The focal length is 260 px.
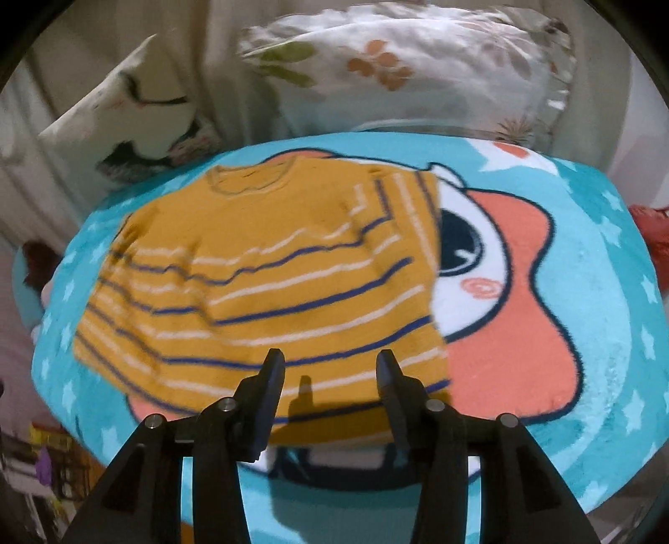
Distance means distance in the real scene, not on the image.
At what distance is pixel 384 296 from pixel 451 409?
0.10m

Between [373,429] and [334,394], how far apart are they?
0.03 m

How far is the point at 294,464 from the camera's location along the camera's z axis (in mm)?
145

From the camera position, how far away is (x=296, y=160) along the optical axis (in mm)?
290

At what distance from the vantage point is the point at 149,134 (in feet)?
0.94

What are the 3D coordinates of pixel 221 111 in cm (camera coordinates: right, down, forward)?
(-19.4, -31.2, 35.1)

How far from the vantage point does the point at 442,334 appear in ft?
0.58

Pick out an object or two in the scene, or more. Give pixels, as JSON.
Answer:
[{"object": "blanket", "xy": [586, 335]}]

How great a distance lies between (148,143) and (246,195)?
0.797ft

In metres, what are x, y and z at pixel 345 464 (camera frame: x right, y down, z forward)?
(0.010, 0.118, 0.142)

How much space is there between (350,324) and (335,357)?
25 mm

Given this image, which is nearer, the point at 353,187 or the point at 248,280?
the point at 248,280

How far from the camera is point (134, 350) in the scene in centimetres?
17.9

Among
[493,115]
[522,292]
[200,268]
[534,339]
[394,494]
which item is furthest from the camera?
[493,115]

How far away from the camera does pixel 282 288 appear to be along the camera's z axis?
19.2 cm

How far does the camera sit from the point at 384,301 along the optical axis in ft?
0.56

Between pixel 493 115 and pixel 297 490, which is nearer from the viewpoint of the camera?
pixel 297 490

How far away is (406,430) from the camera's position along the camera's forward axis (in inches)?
2.73
